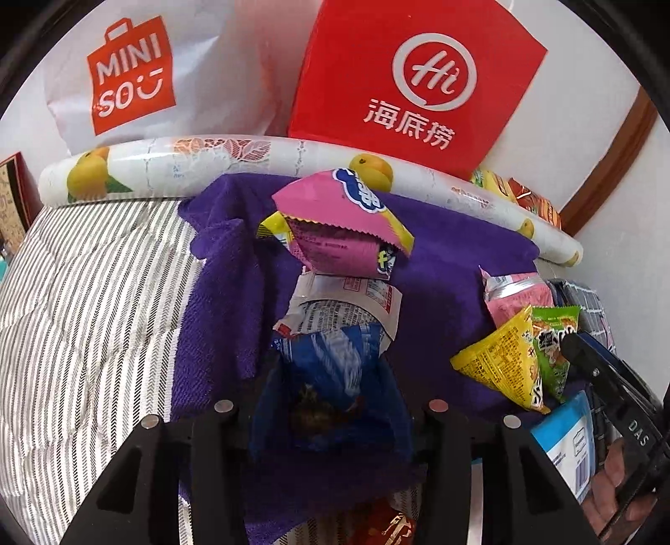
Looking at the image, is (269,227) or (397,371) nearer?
(397,371)

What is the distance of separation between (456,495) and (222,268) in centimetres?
12.6

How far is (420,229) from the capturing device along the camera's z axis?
22.8cm

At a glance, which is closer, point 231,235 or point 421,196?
point 231,235

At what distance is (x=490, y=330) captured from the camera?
194 mm

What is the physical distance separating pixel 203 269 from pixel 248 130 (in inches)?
6.61

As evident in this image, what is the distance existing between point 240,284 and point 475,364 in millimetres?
161

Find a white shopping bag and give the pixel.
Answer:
[129,75]

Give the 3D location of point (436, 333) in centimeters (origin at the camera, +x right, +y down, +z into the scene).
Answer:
(7.9, 3.1, 18.0)

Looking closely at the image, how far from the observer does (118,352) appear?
0.114 m

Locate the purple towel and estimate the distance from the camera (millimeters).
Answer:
(452,260), 235 millimeters

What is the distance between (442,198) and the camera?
22.1 centimetres

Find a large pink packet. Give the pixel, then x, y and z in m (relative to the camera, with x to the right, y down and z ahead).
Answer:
(339, 226), at (0.004, -0.028, 0.111)

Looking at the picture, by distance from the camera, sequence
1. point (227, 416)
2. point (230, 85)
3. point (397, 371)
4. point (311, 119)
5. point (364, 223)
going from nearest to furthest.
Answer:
point (227, 416) → point (397, 371) → point (364, 223) → point (230, 85) → point (311, 119)

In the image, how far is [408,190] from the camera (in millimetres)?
211

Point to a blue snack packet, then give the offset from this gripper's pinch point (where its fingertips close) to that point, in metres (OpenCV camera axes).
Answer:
[330,369], offset (0.000, 0.000, -0.020)

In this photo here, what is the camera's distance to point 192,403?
8.2 cm

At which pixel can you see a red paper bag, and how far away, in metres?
[414, 84], 0.168 metres

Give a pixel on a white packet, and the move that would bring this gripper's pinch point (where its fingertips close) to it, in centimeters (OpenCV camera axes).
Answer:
(347, 302), offset (0.9, -2.9, 1.3)

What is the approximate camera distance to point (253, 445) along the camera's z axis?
0.062m

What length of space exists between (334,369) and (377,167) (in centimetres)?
16.4

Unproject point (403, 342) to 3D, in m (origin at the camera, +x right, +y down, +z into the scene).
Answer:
(0.049, 0.035, 0.167)

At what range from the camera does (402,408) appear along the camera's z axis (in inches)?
2.92
